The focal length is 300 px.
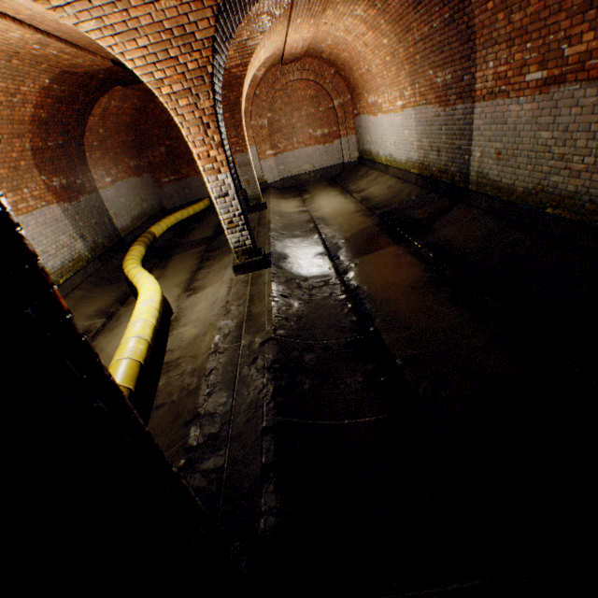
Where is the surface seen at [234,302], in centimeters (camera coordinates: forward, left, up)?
(489, 105, -5)

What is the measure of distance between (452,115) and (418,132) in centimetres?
174

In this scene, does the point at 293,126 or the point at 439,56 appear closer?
the point at 439,56

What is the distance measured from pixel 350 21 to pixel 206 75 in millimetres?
5926

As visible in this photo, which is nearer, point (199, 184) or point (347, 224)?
point (347, 224)

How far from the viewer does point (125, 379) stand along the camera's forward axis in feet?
11.3

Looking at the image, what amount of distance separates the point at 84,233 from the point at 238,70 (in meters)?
6.13

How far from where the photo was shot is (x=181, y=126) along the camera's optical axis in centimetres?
452

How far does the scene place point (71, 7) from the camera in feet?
10.8

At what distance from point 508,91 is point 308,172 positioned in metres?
10.6

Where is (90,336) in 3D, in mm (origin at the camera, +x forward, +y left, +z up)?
(5820, 4065, -737)

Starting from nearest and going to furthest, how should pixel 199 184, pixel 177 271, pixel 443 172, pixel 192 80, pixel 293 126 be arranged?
1. pixel 192 80
2. pixel 443 172
3. pixel 177 271
4. pixel 293 126
5. pixel 199 184

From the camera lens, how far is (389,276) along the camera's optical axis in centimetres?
543

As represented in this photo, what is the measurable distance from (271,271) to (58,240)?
5.91m

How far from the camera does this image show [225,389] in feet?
10.6

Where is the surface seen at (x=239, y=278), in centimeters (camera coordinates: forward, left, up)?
(565, 112, 38)

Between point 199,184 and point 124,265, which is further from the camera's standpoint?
point 199,184

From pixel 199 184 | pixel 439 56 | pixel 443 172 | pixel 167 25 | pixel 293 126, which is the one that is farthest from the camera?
pixel 199 184

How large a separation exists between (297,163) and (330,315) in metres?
11.9

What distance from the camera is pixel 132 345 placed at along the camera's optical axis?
399 cm

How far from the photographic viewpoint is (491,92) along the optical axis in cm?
502

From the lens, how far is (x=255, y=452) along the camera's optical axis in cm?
250

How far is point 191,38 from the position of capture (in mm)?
3783
